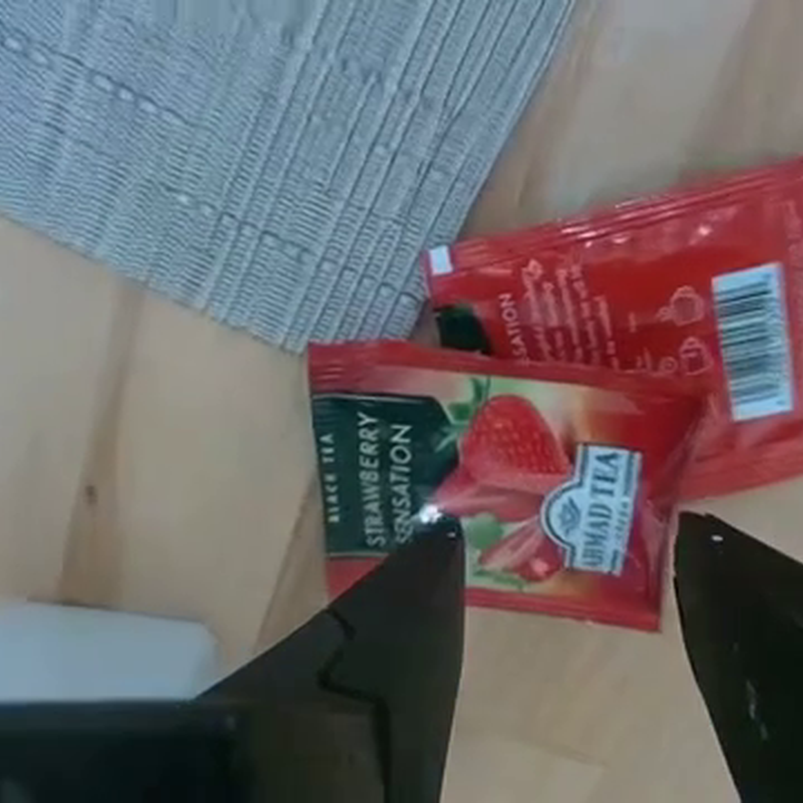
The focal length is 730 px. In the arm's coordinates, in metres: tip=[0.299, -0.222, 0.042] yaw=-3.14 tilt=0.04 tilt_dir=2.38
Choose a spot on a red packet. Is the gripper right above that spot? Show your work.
Red packet: pixel (538, 449)
Going straight down, the gripper lands at: (546, 452)
Offset right in the picture: about -0.001 m
Offset up in the picture: about 0.000 m
Picture right, in the arm's axes = (cos(yaw), sin(yaw)) = (cos(-3.14), sin(-3.14)) = (-1.000, -0.002)
Picture up, in the arm's axes = (-sin(yaw), cos(yaw)) = (0.002, -1.000)
Move = offset right * picture right + offset up * picture up = -0.001 * (-1.000, -0.002) + 0.000 * (0.002, -1.000) = (0.001, 0.000) m
Goal = tip + move = (0.299, -0.222) + (0.001, 0.000) = (0.300, -0.222) m
Distance to move = sqrt(0.001^2 + 0.000^2) = 0.001 m
Lined up (within 0.02 m)? 0.001 < 0.02, so yes
